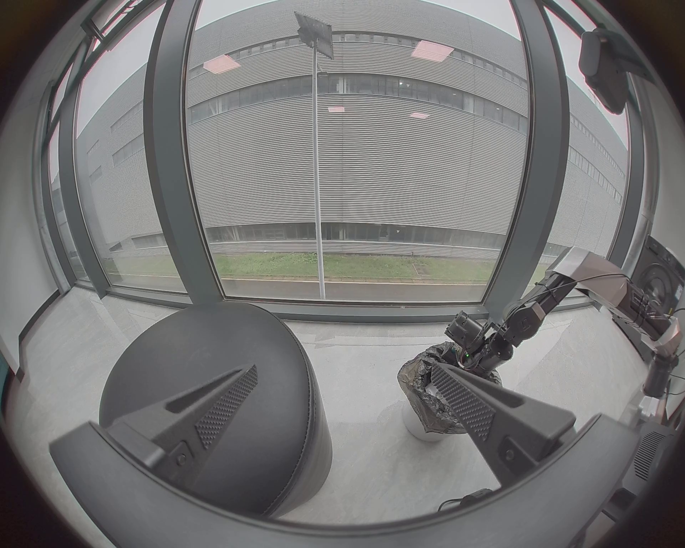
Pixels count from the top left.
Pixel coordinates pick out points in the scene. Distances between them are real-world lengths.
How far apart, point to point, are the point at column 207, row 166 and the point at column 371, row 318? Approximately 938mm.
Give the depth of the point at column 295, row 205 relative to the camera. Approximately 662mm.
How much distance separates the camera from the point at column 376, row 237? Approximately 721mm.
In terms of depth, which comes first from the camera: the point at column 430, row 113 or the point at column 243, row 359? The point at column 243, row 359.
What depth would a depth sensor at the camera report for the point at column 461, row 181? Approximately 585mm.
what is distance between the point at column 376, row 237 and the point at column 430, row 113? Approximately 503mm.
